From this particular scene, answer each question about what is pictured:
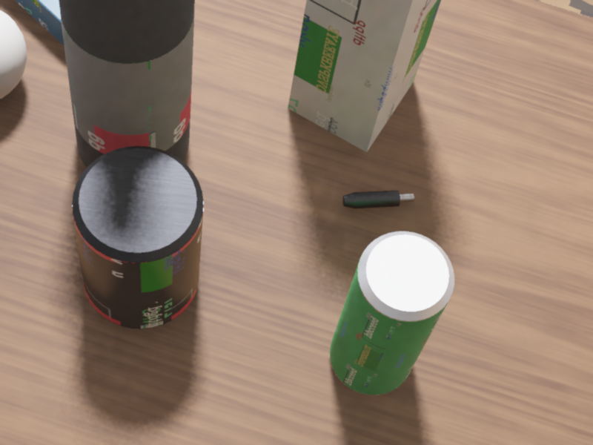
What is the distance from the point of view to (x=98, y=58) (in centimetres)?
68.3

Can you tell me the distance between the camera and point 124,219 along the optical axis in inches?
26.99

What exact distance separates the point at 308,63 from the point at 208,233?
0.129 m

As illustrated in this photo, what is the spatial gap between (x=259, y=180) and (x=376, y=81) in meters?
0.112

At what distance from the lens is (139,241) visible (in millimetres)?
681

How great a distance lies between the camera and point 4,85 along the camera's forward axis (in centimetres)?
80.2

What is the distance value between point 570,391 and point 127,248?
0.304m

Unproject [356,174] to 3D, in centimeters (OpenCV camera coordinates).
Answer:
(4.1, -3.3, 83.9)

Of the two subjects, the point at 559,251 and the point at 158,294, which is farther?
the point at 559,251

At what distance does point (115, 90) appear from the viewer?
708 mm

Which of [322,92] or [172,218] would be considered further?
[322,92]

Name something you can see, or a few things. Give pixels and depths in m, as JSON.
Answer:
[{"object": "can", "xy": [390, 311], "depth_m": 0.653}]

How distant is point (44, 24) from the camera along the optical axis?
2.826 ft

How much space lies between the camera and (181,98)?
750 mm

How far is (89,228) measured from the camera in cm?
68.1

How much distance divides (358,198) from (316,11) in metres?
0.136

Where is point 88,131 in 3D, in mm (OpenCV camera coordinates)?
(-130, -57, 768)

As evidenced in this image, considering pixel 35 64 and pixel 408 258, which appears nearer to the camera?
pixel 408 258
